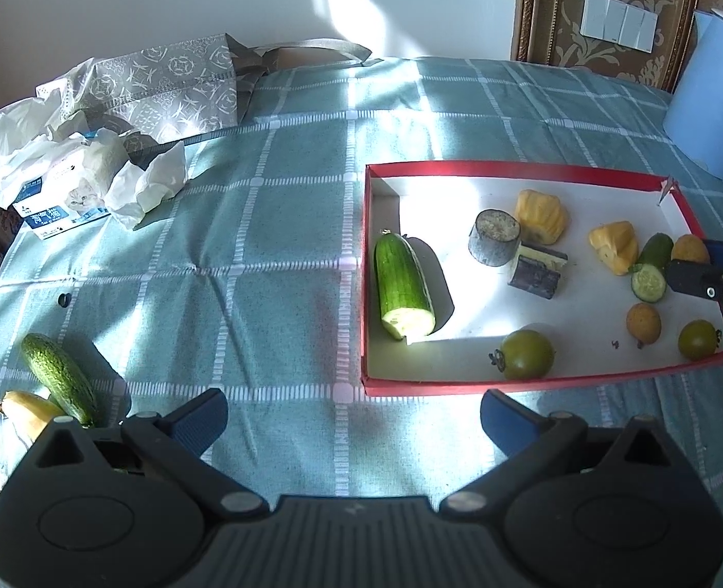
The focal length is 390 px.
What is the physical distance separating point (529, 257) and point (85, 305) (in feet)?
1.240

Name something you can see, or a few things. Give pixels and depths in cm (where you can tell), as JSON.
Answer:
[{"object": "whole cucumber", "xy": [59, 378], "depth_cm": 22.0}, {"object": "teal checked tablecloth", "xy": [263, 240], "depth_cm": 31.3}, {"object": "banana", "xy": [32, 414]}]

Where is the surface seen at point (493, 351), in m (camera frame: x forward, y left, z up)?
(0.244, -0.088, -0.038)

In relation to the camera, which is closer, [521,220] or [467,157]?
[521,220]

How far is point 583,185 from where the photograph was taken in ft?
1.005

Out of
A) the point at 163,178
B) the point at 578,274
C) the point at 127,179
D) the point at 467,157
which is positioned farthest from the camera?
the point at 467,157

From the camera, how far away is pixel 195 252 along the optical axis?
1.026 feet

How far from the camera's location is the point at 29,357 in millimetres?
229

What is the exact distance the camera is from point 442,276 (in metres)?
0.279

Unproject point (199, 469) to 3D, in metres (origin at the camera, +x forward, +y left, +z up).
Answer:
(0.069, 0.034, -0.037)

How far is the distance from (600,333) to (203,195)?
0.374 meters

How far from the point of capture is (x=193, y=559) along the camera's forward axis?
4.4 centimetres

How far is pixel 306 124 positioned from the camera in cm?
40.4

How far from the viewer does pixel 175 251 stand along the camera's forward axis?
0.315 m

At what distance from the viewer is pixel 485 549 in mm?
47

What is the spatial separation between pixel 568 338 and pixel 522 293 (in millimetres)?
48

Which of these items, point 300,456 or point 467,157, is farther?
point 467,157

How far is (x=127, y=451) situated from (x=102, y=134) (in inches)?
16.18
